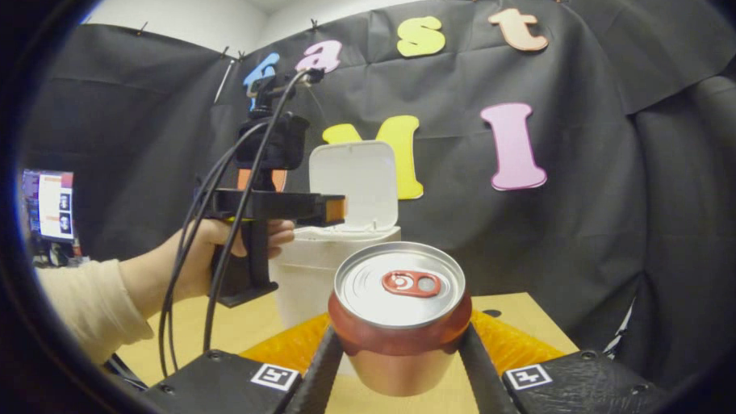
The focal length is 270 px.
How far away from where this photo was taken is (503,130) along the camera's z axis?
0.641 meters

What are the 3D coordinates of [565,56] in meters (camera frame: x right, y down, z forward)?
(0.632, -0.571, 0.518)

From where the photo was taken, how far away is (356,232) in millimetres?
508

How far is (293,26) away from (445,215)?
1.509 meters

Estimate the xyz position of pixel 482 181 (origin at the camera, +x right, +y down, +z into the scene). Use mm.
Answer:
(320, -82, 675)

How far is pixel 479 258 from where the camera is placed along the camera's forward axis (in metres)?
0.688

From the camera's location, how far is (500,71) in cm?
64.9

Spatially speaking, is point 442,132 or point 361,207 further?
point 442,132

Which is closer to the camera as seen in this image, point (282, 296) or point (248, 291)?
point (248, 291)

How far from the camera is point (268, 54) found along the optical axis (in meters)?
1.080

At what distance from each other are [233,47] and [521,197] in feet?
5.843

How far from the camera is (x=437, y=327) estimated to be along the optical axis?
0.291 ft

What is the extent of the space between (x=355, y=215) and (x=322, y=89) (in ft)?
2.305

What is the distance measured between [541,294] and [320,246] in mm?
679

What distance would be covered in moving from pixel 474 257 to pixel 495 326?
0.645 m

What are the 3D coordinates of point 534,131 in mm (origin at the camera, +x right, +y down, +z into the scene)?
(471, -245, 598)

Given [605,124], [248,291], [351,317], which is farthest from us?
[605,124]

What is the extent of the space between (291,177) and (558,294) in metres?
1.020

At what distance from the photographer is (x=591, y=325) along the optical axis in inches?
19.76

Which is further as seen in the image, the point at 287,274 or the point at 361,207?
the point at 361,207

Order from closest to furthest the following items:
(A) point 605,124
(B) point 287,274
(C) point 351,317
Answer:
(C) point 351,317 < (B) point 287,274 < (A) point 605,124

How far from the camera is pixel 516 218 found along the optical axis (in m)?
0.635

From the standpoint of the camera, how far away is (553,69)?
0.548 metres
